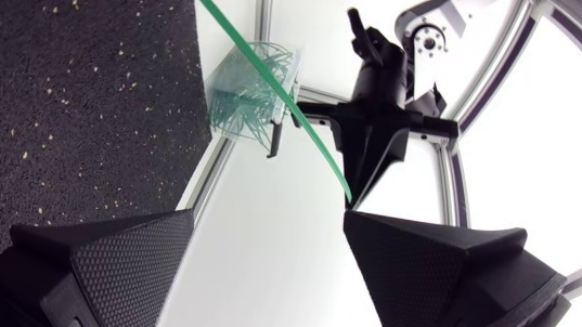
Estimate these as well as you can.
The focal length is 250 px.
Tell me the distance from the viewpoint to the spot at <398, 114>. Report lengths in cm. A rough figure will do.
20 centimeters
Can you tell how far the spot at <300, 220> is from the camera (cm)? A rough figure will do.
64 centimeters
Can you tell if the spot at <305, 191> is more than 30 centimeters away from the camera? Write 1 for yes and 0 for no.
1
